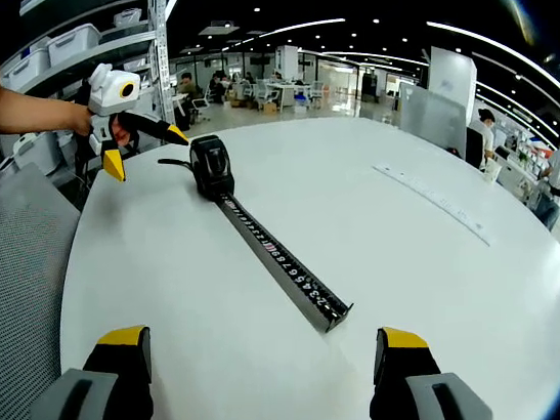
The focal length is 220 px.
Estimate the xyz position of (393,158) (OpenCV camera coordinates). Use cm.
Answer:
(29.0, -13.4, 48.7)

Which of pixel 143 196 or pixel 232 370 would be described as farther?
pixel 143 196

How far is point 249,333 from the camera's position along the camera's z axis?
150 millimetres

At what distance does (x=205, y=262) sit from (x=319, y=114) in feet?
15.00

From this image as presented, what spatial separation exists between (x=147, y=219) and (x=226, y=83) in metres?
5.82

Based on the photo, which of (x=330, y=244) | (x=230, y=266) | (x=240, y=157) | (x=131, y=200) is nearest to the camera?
(x=230, y=266)

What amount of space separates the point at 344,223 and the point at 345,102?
5488 mm

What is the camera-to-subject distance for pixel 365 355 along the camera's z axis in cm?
13.4

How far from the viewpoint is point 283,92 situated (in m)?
4.28

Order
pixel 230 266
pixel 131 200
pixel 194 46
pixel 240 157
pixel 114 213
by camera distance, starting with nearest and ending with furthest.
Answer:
pixel 230 266, pixel 114 213, pixel 131 200, pixel 240 157, pixel 194 46

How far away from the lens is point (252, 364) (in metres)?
0.13

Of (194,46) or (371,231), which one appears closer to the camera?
(371,231)

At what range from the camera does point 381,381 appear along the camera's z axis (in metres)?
0.06

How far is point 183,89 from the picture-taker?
3.90 meters

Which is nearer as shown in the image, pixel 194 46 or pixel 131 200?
pixel 131 200

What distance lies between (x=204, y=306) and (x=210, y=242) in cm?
8.3

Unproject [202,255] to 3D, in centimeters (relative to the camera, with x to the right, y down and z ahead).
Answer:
(-8.3, 4.8, 21.7)

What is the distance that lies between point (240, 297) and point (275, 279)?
3.8 centimetres

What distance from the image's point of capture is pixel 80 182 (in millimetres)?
709

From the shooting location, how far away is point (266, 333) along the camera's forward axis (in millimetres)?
152

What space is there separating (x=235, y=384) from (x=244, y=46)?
6712 mm

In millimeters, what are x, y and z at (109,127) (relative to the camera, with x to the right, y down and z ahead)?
(-250, -130, 232)

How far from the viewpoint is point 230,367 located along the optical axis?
0.412 feet
